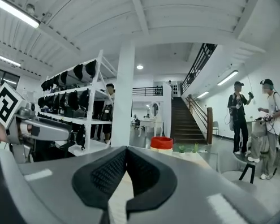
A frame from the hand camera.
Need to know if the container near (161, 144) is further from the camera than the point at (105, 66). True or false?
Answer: false
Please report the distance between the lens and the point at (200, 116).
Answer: about 367.8 centimeters
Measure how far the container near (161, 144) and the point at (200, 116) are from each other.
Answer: about 404.5 centimeters
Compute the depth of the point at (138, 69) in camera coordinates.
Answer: about 669.1 centimeters
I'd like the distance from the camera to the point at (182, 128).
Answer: about 346.9 centimeters
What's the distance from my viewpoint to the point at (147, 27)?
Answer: about 125.9 centimeters
